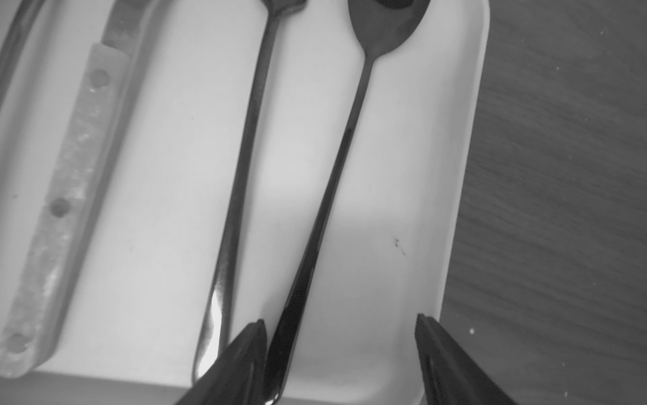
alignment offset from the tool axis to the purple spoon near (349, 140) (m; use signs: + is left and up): -0.01, 0.06
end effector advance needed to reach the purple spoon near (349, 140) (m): 0.05
